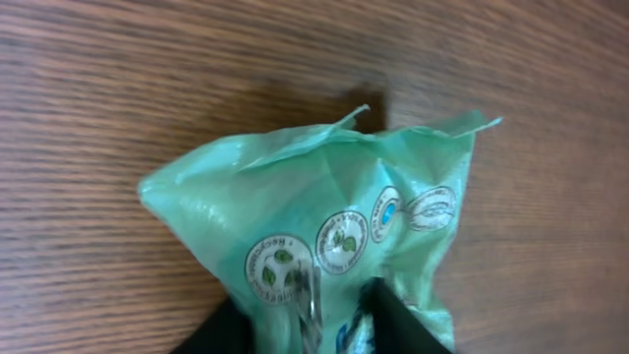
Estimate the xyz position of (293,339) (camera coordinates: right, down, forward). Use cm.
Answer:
(-0.4, 3.7, 7.3)

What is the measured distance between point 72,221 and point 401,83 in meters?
0.098

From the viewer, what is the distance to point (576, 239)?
168 millimetres

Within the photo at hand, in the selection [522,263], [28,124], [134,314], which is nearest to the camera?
[28,124]

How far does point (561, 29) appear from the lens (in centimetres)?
12.1

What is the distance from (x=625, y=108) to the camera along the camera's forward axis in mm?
152

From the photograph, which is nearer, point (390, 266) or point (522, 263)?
point (390, 266)

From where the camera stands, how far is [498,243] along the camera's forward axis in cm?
14.3

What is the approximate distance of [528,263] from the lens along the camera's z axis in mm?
157

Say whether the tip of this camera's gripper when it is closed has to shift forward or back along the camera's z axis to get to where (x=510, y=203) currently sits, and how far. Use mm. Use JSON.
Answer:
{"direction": "forward", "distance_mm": 43}

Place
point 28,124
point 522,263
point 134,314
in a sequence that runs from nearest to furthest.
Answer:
point 28,124
point 134,314
point 522,263

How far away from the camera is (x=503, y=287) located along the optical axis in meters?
0.154

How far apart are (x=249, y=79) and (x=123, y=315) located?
73 mm

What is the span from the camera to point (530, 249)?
154mm

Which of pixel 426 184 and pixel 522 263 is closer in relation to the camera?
pixel 426 184

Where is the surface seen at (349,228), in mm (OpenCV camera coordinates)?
(9, 12, 74)

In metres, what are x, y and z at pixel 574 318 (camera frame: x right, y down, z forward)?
(0.160, 0.086, 0.192)

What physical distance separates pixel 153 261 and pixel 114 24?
5.9cm

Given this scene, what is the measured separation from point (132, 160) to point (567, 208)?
7.47 inches

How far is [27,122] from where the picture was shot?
0.222ft

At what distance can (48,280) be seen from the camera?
0.254 feet

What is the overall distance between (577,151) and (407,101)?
0.103 meters

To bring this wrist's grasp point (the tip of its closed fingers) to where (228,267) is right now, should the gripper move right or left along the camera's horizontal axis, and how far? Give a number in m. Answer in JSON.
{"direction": "left", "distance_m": 0.018}

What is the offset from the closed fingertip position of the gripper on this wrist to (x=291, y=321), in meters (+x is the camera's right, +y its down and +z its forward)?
(-0.004, -0.002, -0.022)

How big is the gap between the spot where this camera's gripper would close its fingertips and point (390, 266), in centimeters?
2.6

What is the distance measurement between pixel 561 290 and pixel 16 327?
237 mm

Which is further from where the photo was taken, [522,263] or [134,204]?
[522,263]
